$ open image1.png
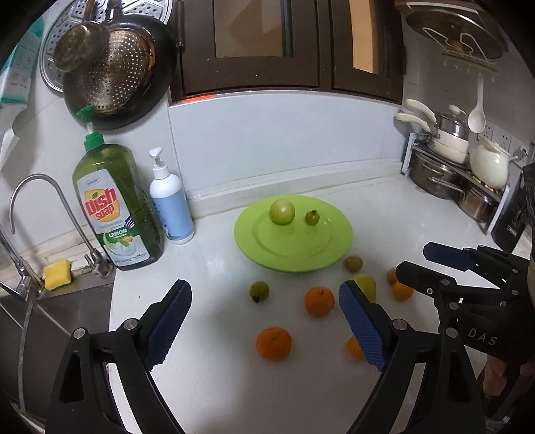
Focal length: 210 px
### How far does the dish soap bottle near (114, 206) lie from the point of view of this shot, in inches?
Approximately 9.8 in.

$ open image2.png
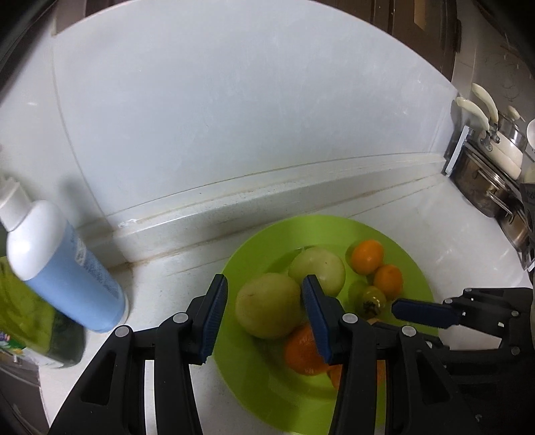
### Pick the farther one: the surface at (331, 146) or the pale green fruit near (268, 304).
The surface at (331, 146) is the farther one.

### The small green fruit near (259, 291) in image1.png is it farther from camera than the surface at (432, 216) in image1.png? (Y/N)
N.

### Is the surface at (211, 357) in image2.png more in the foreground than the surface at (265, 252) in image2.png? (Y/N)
Y.

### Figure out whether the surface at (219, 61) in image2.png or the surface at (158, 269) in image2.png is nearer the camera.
That would be the surface at (219, 61) in image2.png.

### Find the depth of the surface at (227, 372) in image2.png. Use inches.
4.7 in from the camera.

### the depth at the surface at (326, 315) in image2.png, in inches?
The camera is 3.3 in from the surface at (326, 315) in image2.png.

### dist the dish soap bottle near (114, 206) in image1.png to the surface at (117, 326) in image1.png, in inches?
roughly 7.4 in

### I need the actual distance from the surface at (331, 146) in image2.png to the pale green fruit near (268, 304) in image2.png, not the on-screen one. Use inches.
Best guess: 7.6 in.

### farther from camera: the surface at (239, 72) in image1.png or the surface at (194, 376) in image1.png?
The surface at (239, 72) in image1.png lies farther out.

